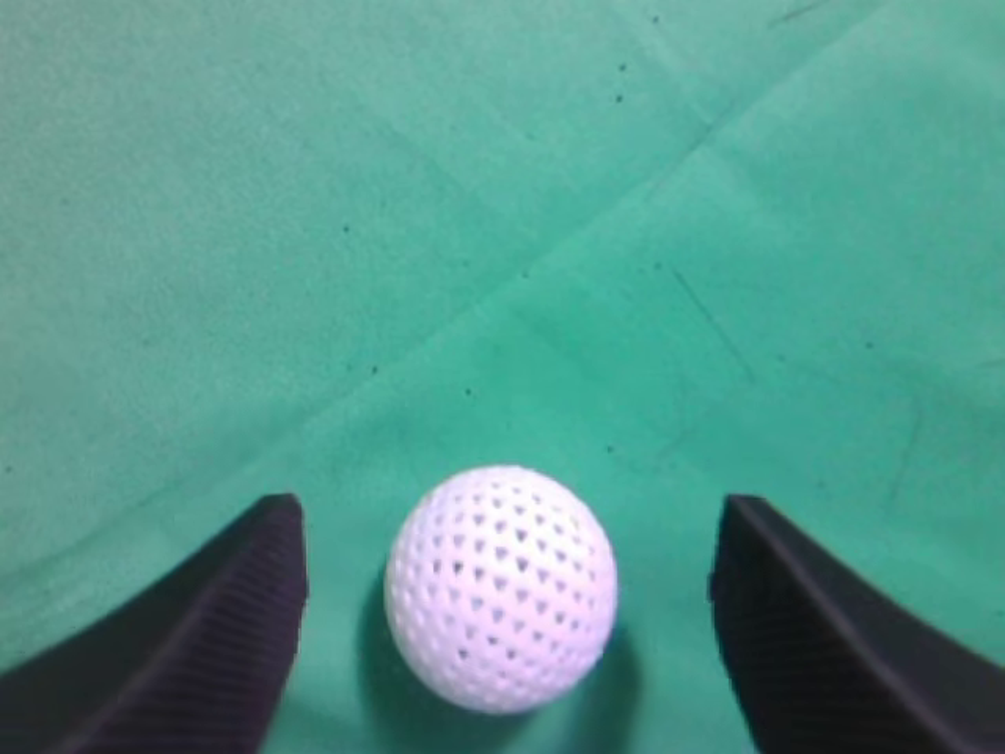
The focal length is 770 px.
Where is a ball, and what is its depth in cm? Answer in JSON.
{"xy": [500, 589], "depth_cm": 11.9}
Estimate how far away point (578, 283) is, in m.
0.162
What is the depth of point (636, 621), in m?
0.165
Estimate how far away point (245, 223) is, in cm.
15.3
